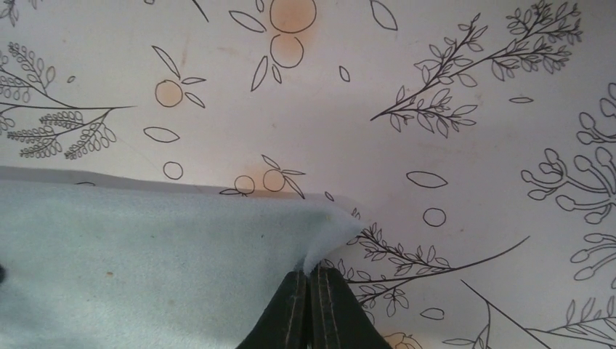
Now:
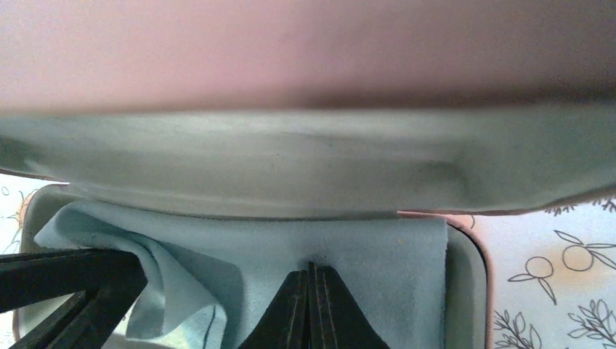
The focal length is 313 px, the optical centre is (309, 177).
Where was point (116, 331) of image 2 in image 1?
out of view
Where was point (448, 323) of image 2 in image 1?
out of view
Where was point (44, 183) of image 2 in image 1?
out of view
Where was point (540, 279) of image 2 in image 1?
out of view
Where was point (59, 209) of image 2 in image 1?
out of view
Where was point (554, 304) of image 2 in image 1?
out of view
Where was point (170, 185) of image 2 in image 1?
out of view
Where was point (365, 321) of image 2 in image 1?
on the gripper
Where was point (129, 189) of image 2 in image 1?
out of view
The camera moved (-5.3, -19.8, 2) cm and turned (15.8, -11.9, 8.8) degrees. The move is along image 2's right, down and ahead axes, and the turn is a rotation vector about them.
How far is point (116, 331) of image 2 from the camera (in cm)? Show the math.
Match in image 1: out of view, so can't triangulate
Depth ≈ 12.5 cm
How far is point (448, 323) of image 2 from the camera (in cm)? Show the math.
Match in image 1: out of view, so can't triangulate
Depth ≈ 9.0 cm
